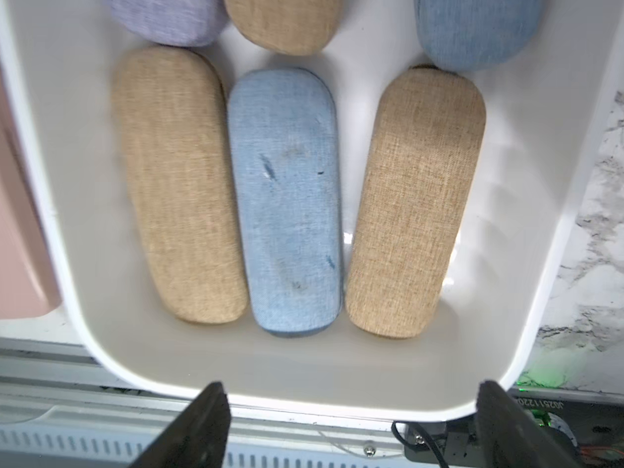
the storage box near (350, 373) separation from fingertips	4.6 inches
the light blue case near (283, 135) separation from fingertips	5.3 inches
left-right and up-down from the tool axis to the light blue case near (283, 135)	left: 1.6 inches, then up: 1.7 inches
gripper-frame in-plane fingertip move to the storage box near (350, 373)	left: 0.2 inches, then down: 3.3 inches
